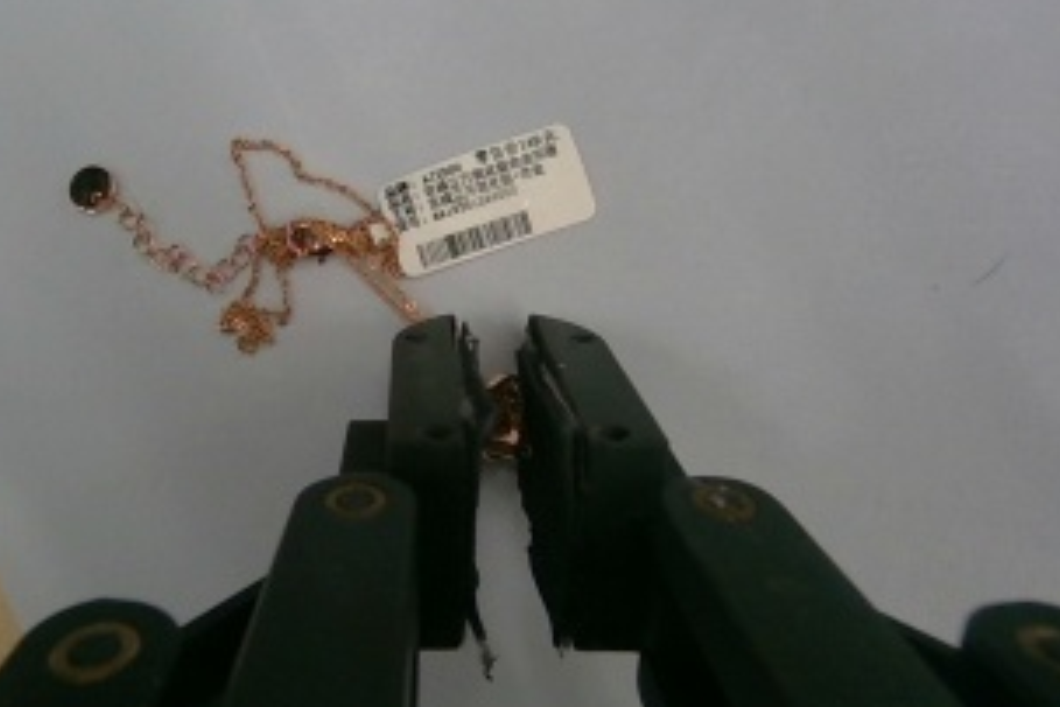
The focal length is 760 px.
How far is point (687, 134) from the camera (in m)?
0.114
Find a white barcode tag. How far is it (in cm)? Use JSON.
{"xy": [491, 197], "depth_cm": 11.4}
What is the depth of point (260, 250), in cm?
11.4
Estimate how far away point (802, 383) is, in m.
0.112
